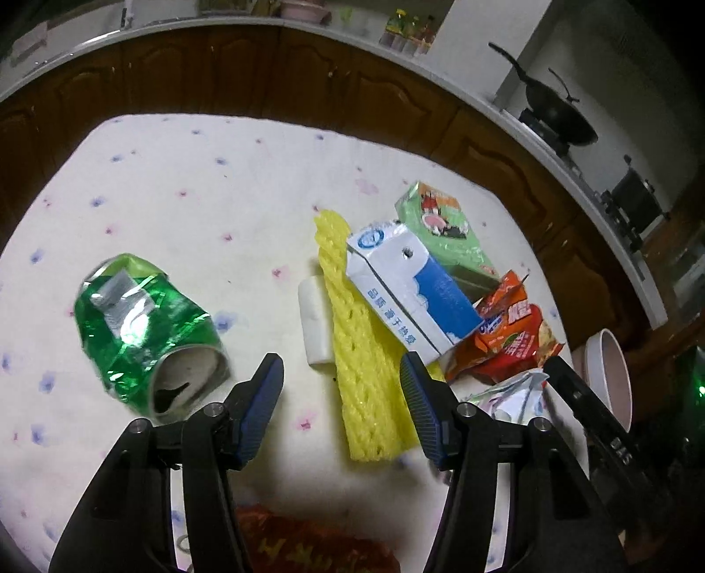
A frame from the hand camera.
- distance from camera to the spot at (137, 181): 19.1 cm
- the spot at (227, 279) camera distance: 17.4 cm
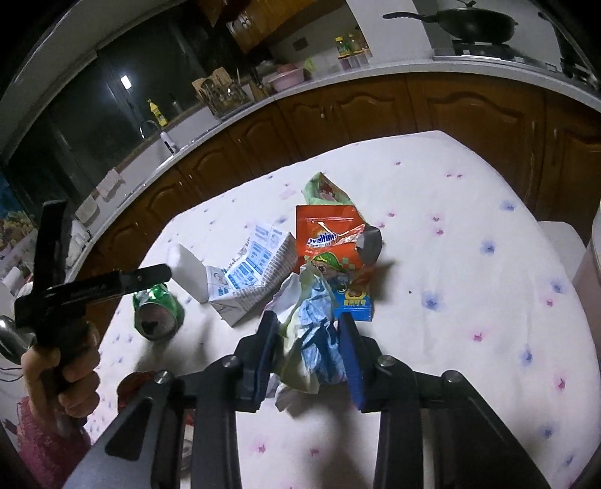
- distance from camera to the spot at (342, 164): 34.5 cm
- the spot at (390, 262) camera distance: 18.8 cm
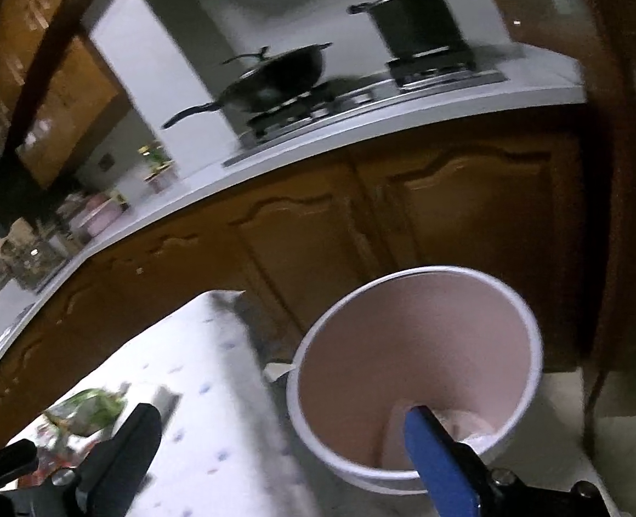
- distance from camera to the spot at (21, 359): 100.2 cm
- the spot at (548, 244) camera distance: 57.6 cm
